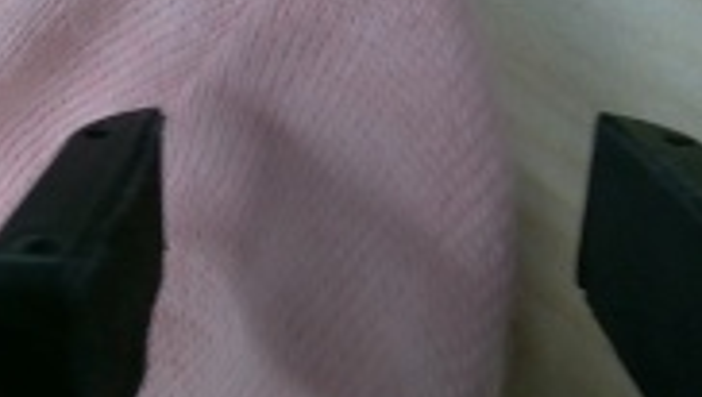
What's the camera's distance to the spot at (x=202, y=302)?
1: 17.4 cm 2: 11.0 cm
2

What's the camera's distance to the spot at (x=248, y=233)?
1: 19.3 cm 2: 35.2 cm 3: 10.5 cm
3

What's the camera's distance to the spot at (x=410, y=202)?
1: 21.5 cm 2: 10.0 cm 3: 4.6 cm 4: 46.4 cm
2

